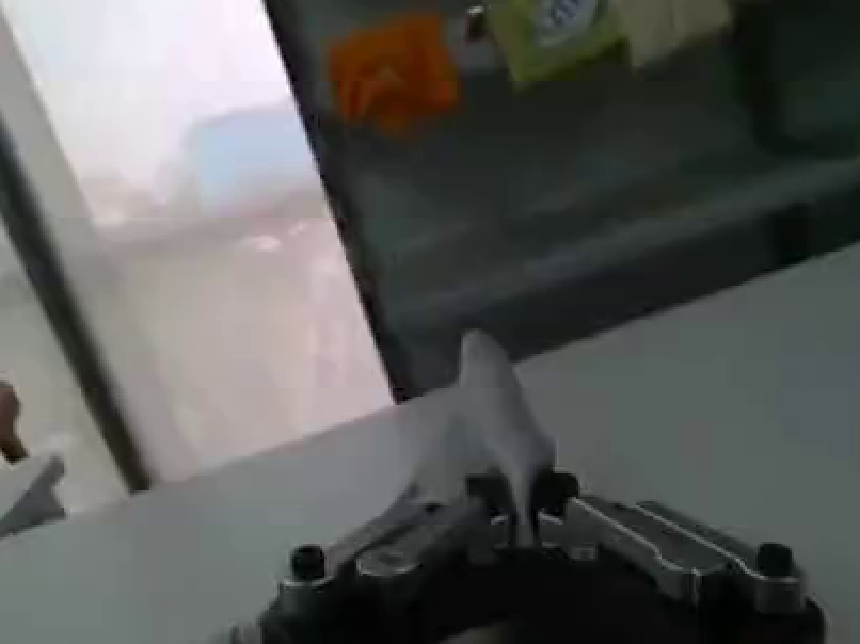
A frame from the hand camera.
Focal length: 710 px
**Question:** What's the distance to the cloth at column 391, row 67 from the camera position? [centimeters] Round it. Spell it out.
**Answer:** one hundred four centimetres

**Question:** Tell me the width of the cloth at column 391, row 67 in the real world. [centimeters] Round it. Spell it out.
**Answer:** eighteen centimetres

